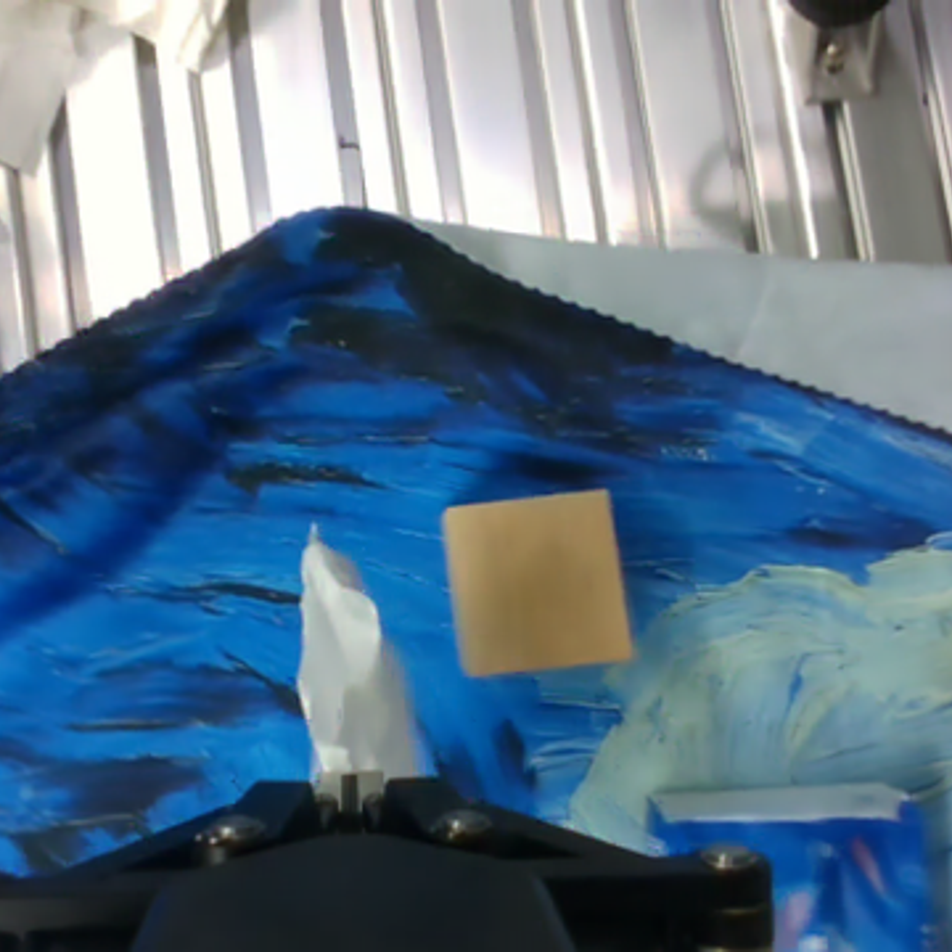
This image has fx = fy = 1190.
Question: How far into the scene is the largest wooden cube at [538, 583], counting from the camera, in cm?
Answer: 41.3 cm

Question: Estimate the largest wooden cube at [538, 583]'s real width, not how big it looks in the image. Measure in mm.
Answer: 59 mm

